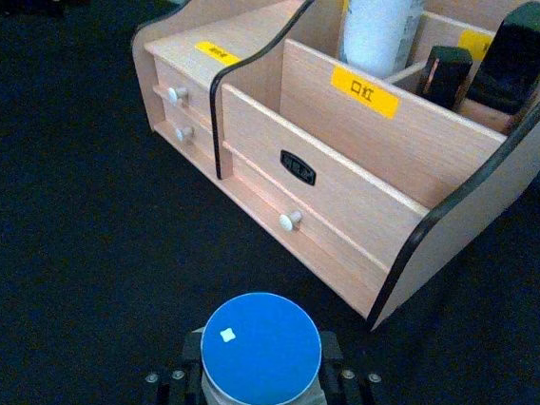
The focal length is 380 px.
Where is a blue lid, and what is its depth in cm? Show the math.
Location: (260, 342)
Endpoints: (202, 349), (320, 349)
Span in the image = 320 − 202 = 118 px
Real span ≈ 4.6 cm
Depth = focal length × real span / span in the image = 380 × 4.6 / 118 = 14.8 cm
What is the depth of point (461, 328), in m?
0.228
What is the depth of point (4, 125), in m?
0.386
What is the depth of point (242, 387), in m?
0.138
